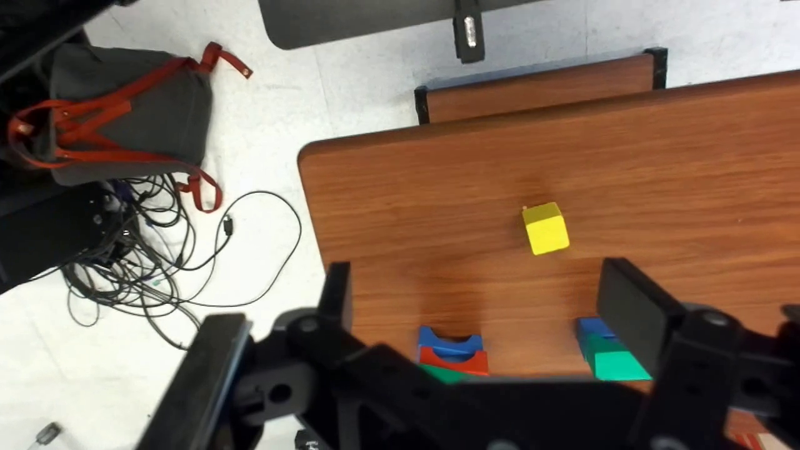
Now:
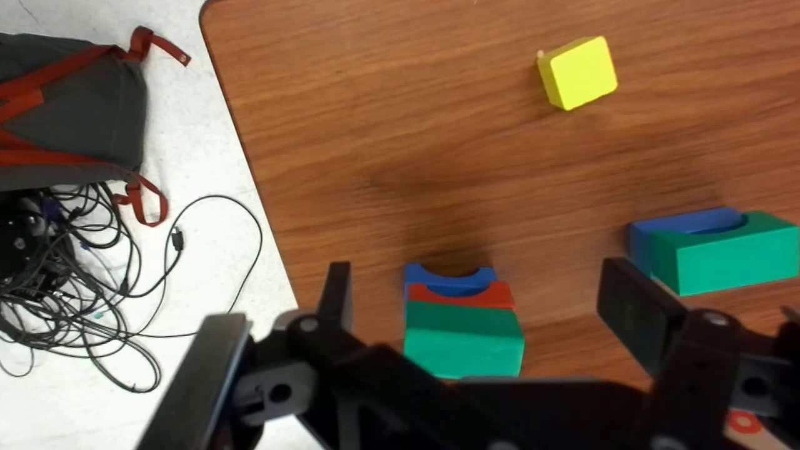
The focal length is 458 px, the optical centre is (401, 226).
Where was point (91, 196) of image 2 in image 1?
[157, 182]
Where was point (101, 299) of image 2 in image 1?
[159, 268]
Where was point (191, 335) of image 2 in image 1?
[233, 306]
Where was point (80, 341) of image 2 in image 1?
[138, 302]
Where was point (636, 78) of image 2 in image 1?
[589, 230]
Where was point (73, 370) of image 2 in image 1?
[130, 325]
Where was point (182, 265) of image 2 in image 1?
[230, 247]
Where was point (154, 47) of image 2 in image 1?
[221, 60]
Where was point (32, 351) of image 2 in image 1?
[98, 306]
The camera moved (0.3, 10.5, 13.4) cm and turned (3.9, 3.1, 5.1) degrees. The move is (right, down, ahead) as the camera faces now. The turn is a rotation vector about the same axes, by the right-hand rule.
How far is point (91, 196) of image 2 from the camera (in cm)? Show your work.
Match in image 1: (157, 182)
Lens distortion: small
With the camera's turn undone = (157, 182) rotated by (-3.9, -3.1, -5.1) degrees = (123, 236)
Disparity in y = 236 − 196 = 40 px
Pixels from centre = 236 − 226 = 10 px
Depth = (focal length × move down − pixels from centre × move ahead) / disparity = (458 × 10.5 − 10 × 13.4) / 40 = (4809 − 134) / 40 = 4675 / 40 = 116.9 cm
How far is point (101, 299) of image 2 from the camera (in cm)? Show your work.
Match in image 1: (159, 268)
Lens distortion: small
With the camera's turn undone = (159, 268) rotated by (-3.9, -3.1, -5.1) degrees = (130, 325)
Disparity in x = 130 − 101 = 29 px
Pixels from centre = 130 − 401 = -271 px
Depth = (focal length × move right − pixels from centre × move ahead) / disparity = (458 × 0.3 − (-271) × 13.4) / 29 = (137.4 − (-3631.4)) / 29 = 3768.8 / 29 = 130.0 cm
